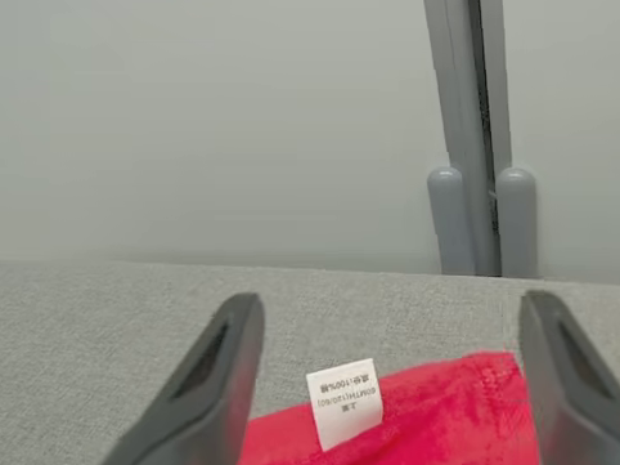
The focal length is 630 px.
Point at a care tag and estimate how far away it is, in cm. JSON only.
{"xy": [346, 402], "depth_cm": 23.6}
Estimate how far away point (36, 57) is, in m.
0.710
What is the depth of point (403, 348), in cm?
31.4
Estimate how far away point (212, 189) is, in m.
0.768
